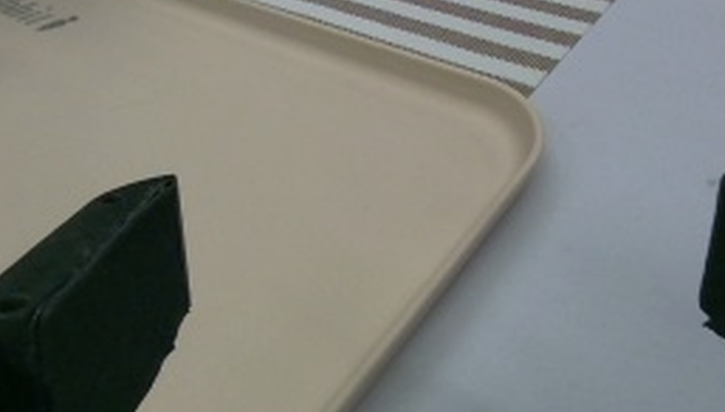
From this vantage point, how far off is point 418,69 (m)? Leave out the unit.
0.237
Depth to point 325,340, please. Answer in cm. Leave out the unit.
16.8
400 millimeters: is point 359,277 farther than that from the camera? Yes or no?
no
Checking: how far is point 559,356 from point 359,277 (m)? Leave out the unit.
0.059
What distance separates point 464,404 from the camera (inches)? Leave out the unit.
6.0
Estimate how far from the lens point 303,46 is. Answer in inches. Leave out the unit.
10.5
